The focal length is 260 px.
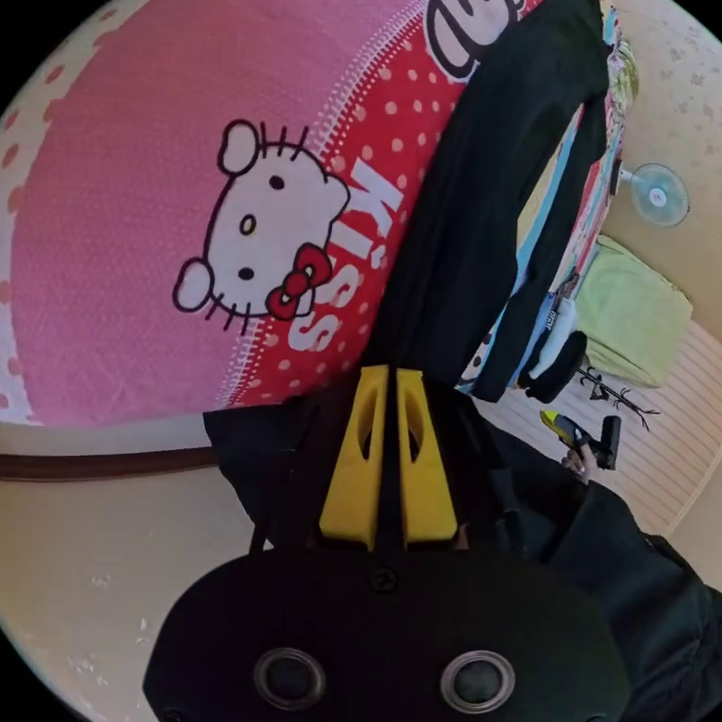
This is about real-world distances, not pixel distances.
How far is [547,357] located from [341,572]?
94.0cm

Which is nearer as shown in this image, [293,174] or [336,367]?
[293,174]

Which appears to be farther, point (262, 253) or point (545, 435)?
point (545, 435)

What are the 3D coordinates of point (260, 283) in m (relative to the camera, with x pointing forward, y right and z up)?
(0.126, -0.051, 0.039)

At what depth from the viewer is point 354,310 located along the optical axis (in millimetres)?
176

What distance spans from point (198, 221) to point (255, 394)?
0.118 meters

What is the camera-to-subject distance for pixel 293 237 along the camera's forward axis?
4.85 inches

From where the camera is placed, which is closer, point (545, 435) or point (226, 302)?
point (226, 302)

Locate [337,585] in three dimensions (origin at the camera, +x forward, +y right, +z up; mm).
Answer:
(43, -7, -47)

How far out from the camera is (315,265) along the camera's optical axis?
5.53 inches

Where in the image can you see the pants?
(494, 172)

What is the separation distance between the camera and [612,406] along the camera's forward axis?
1.537 m

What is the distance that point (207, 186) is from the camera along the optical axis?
85 millimetres

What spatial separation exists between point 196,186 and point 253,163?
0.085 ft

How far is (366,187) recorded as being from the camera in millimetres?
133

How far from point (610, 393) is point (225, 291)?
256.6 cm

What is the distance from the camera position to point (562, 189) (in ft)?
1.204

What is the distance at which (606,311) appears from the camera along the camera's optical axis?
1413mm

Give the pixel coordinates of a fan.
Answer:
(656, 195)
